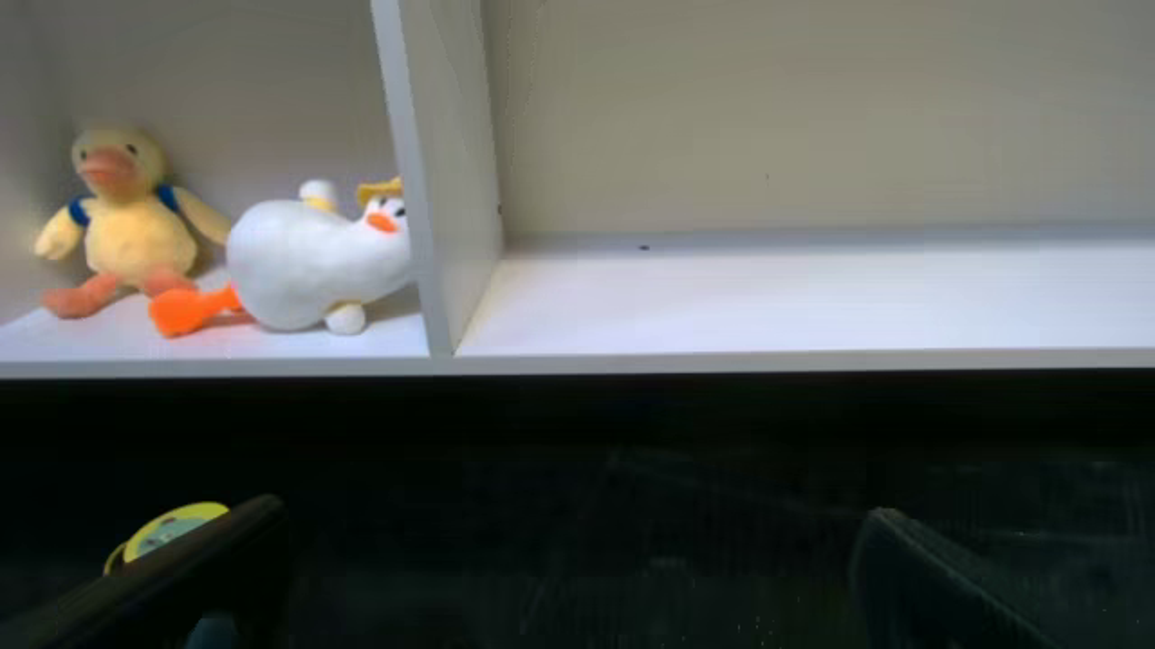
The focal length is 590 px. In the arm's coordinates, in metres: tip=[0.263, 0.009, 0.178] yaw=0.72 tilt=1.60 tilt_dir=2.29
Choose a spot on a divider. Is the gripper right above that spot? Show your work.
Divider: at (434, 172)
Spot straight below the gripper: below the picture
Offset right in the picture ~ -0.074 m
Offset up in the picture ~ 0.219 m
Picture right, in the arm's axes = (cos(yaw), sin(yaw)) = (cos(0.72), sin(0.72)) = (0.752, 0.659)
Picture up, in the arm's axes = (-sin(yaw), cos(yaw)) = (-0.659, 0.752)
Move = offset right * picture right + offset up * picture up = -0.074 * (0.752, 0.659) + 0.219 * (-0.659, 0.752) = (-0.200, 0.116) m
Target = tip + move = (0.263, 0.009) + (-0.200, 0.116) = (0.063, 0.125) m
Length of the move = sqrt((-0.200)**2 + 0.116**2) = 0.231 m
Lined up (within 0.02 m)? 0.231 >= 0.02, so no
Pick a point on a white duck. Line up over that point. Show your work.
White duck: at (318, 265)
Spot straight below the gripper: below the picture
Offset right in the picture ~ -0.148 m
Offset up in the picture ~ 0.224 m
Picture right, in the arm's axes = (cos(yaw), sin(yaw)) = (cos(0.72), sin(0.72)) = (0.752, 0.659)
Picture up, in the arm's axes = (-sin(yaw), cos(yaw)) = (-0.659, 0.752)
Move = offset right * picture right + offset up * picture up = -0.148 * (0.752, 0.659) + 0.224 * (-0.659, 0.752) = (-0.259, 0.071) m
Target = tip + move = (0.263, 0.009) + (-0.259, 0.071) = (0.004, 0.080) m
Length of the move = sqrt((-0.259)**2 + 0.071**2) = 0.269 m
Already lined up (within 0.02 m)? 0.269 >= 0.02, so no
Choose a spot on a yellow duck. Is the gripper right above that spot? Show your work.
Yellow duck: at (110, 220)
Spot straight below the gripper: below the picture
Offset right in the picture ~ -0.322 m
Offset up in the picture ~ 0.303 m
Picture right, in the arm's axes = (cos(yaw), sin(yaw)) = (cos(0.72), sin(0.72)) = (0.752, 0.659)
Picture up, in the arm's axes = (-sin(yaw), cos(yaw)) = (-0.659, 0.752)
Move = offset right * picture right + offset up * picture up = -0.322 * (0.752, 0.659) + 0.303 * (-0.659, 0.752) = (-0.442, 0.016) m
Target = tip + move = (0.263, 0.009) + (-0.442, 0.016) = (-0.179, 0.025) m
Length of the move = sqrt((-0.442)**2 + 0.016**2) = 0.442 m
Lined up (within 0.02 m)? 0.442 >= 0.02, so no
